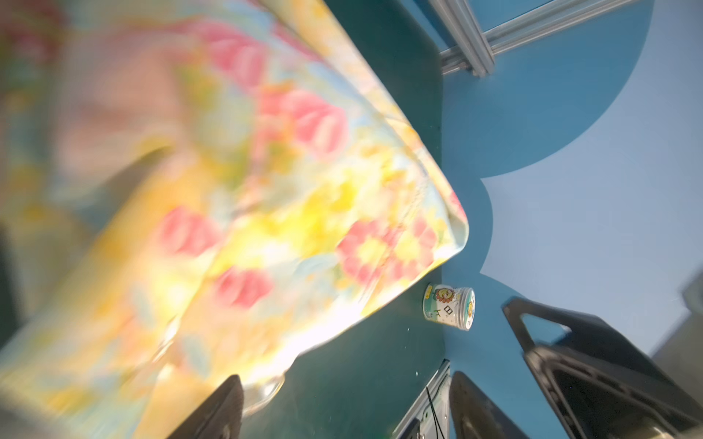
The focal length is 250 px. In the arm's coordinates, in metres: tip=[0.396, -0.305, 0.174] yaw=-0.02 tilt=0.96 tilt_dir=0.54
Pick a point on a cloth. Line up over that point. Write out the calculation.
Cloth: at (304, 195)
Spot straight below the gripper: (243, 316)
Gap right in the image ≈ 0.023 m
Gap up in the image ≈ 0.067 m
Image right, in the arm's axes = (cos(yaw), sin(yaw)) = (cos(-0.02), sin(-0.02)) = (1.000, -0.020)
Image up, in the arm's axes = (-sin(yaw), cos(yaw)) = (0.020, 1.000)
Move = gap right × image right + gap up × image up = 0.023 × (1.000, -0.020) + 0.067 × (0.020, 1.000) = (0.024, 0.067) m
New position = tip + move = (0.396, -0.305) + (0.024, 0.067) = (0.420, -0.238) m
Distance to move = √(0.024² + 0.067²) = 0.071 m
Lined up already (within 0.02 m)? 0.071 ≥ 0.02, so no
